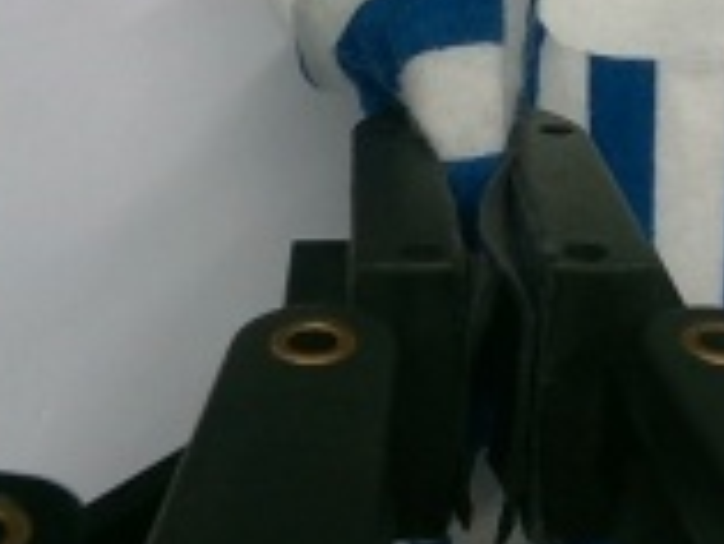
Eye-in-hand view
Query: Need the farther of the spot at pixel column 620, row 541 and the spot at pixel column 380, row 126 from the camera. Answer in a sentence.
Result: From the camera's viewpoint, the farther of the spot at pixel column 620, row 541 and the spot at pixel column 380, row 126 is the spot at pixel column 380, row 126.
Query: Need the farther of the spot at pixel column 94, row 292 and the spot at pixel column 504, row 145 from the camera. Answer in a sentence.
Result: From the camera's viewpoint, the farther of the spot at pixel column 94, row 292 and the spot at pixel column 504, row 145 is the spot at pixel column 94, row 292.
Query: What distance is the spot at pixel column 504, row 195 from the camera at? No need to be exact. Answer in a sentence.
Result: From the look of it, the spot at pixel column 504, row 195 is 10cm from the camera.
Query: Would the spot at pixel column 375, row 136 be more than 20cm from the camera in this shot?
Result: no
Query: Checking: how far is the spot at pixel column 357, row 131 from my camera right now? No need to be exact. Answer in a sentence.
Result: The spot at pixel column 357, row 131 lies at roughly 11cm from the camera.
